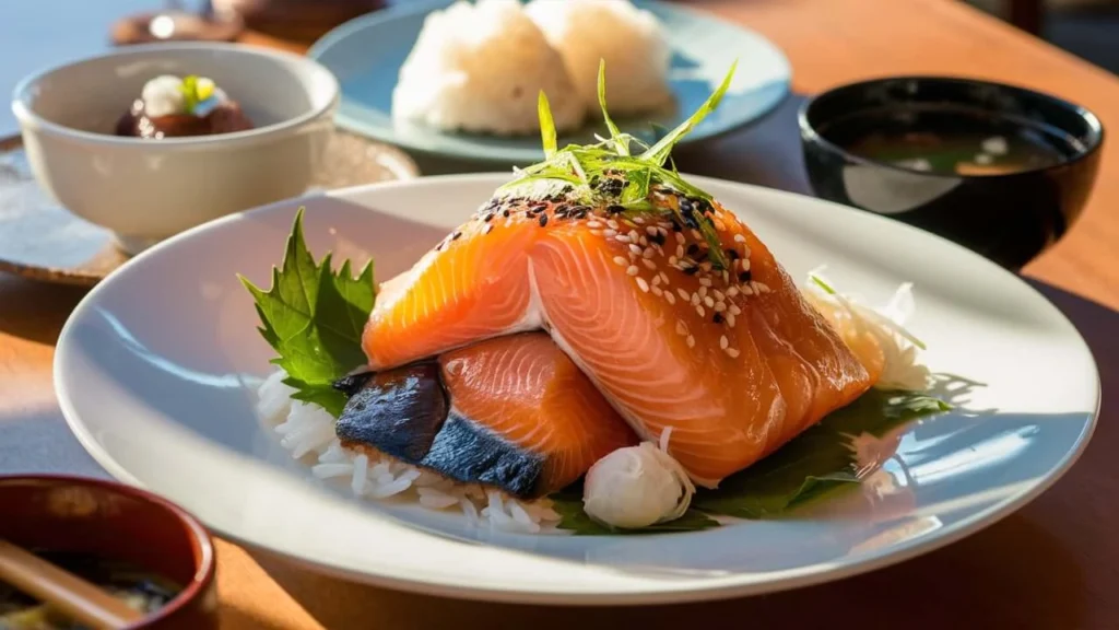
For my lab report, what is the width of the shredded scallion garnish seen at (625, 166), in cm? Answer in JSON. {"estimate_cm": 5.0}
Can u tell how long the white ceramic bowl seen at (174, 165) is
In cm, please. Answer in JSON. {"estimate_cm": 10.4}
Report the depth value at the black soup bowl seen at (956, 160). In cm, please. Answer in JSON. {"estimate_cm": 70.3}
